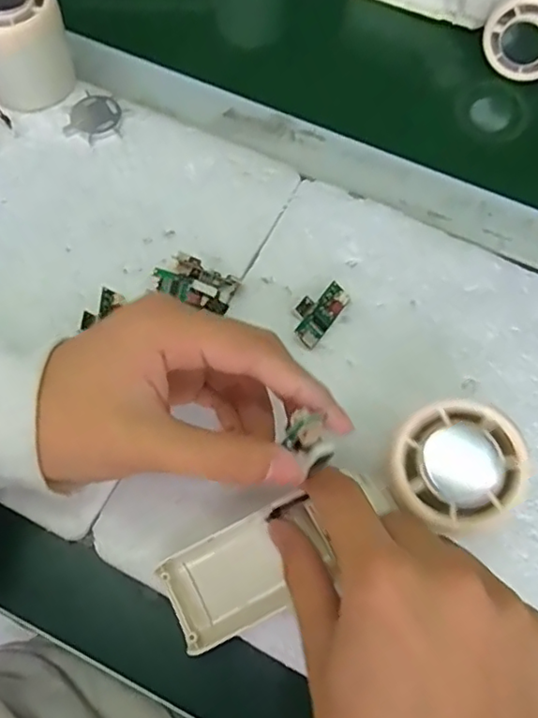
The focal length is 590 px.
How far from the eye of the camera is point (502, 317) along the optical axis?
0.330 metres

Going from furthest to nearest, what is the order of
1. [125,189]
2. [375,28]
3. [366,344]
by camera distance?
[375,28] → [125,189] → [366,344]

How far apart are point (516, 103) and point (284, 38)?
0.645ft

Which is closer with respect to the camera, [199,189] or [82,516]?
[82,516]

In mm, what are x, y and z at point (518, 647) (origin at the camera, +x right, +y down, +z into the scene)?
(80, 92, 186)

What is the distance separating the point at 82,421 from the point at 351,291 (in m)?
0.179

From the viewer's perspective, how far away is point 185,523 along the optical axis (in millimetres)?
282

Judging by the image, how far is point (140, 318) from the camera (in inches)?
9.10

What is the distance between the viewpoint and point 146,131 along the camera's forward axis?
0.377 metres

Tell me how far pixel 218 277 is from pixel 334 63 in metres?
0.291

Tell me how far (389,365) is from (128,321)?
150mm

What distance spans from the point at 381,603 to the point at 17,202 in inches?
11.97

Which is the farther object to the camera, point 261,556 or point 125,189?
point 125,189

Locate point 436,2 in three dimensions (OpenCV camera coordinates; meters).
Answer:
(0.119, -0.253, 0.438)

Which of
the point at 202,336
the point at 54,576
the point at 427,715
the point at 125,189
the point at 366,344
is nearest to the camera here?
the point at 427,715

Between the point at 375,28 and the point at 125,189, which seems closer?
the point at 125,189

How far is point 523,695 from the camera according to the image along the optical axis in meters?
0.181

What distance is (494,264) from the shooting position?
0.343m

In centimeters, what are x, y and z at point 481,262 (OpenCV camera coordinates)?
(12.1, -5.4, 34.4)

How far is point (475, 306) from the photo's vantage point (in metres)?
0.333

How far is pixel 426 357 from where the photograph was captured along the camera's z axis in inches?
12.66

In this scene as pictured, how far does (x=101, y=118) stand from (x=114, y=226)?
7.9 centimetres

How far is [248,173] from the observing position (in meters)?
0.364
